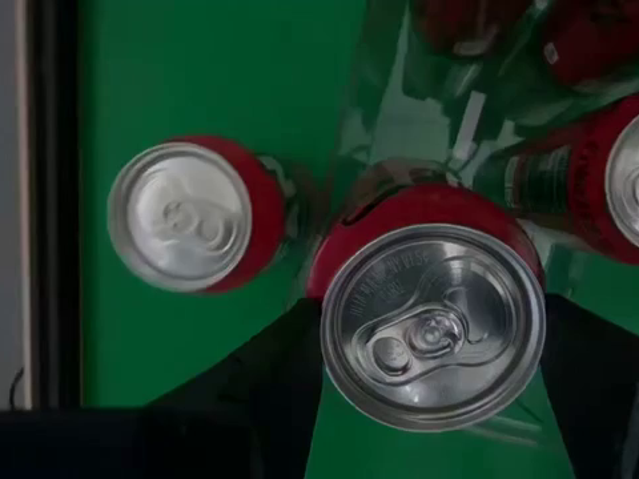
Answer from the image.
How far is the fingertip position from the red soda can at 434,326 in centimetres? Just the number.

1.2

